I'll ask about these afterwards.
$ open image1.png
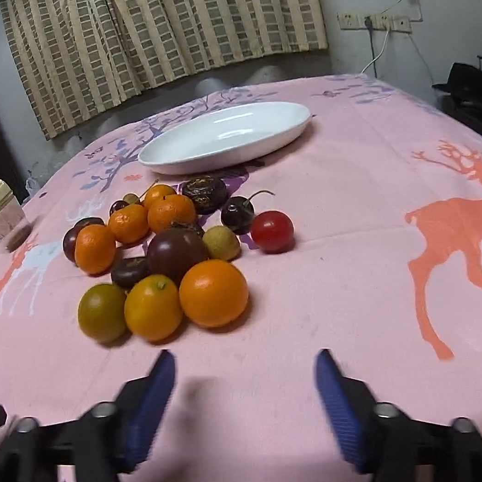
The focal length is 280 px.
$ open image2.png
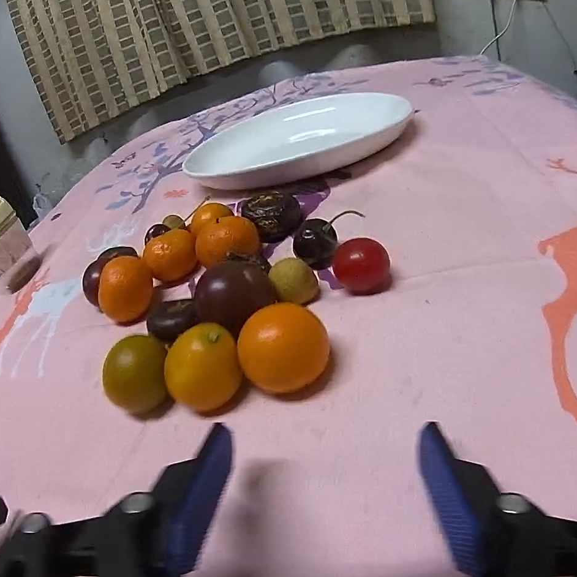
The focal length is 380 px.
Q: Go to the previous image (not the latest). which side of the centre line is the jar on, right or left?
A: left
